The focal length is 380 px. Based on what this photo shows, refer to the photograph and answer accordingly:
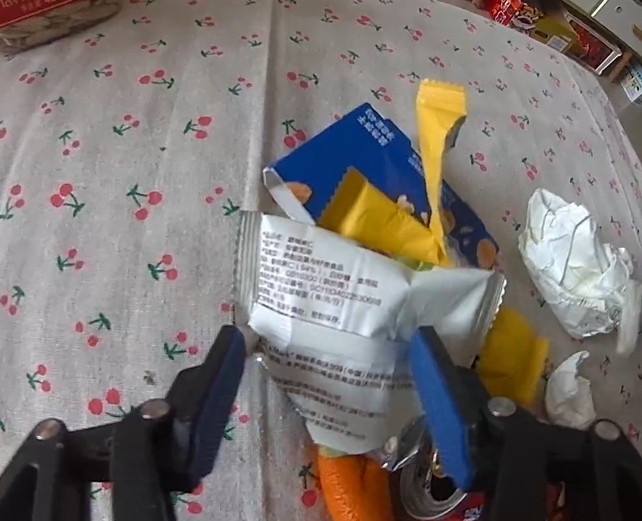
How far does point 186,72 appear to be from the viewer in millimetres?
166

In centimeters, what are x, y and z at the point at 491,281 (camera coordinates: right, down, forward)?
(5.6, 0.7, 11.5)

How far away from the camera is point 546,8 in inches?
37.82

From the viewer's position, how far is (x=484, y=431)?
71mm

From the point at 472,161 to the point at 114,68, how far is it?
0.205 m

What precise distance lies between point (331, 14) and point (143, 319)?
0.220 metres

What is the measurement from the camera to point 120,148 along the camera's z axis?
0.474 ft

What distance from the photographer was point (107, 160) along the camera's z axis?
0.141 meters

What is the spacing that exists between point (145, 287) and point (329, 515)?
0.359ft

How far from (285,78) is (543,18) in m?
1.143

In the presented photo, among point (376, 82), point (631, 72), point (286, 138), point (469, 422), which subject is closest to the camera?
point (469, 422)

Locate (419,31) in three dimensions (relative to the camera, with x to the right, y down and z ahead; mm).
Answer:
(72, -168, 235)

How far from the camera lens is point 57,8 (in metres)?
0.139

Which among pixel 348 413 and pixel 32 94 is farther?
pixel 32 94

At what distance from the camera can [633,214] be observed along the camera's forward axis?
23.8 centimetres

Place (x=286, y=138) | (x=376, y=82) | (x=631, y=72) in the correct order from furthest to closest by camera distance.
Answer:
(x=631, y=72) → (x=376, y=82) → (x=286, y=138)

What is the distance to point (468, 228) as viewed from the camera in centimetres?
14.7

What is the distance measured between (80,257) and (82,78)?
0.101 m

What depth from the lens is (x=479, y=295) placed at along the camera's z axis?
0.114 metres

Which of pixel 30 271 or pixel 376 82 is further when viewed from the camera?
pixel 376 82

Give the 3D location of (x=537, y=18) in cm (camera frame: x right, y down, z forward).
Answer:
(65.9, -72.7, 83.1)

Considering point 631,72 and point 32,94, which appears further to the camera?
point 631,72

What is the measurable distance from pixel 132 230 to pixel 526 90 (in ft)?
0.956
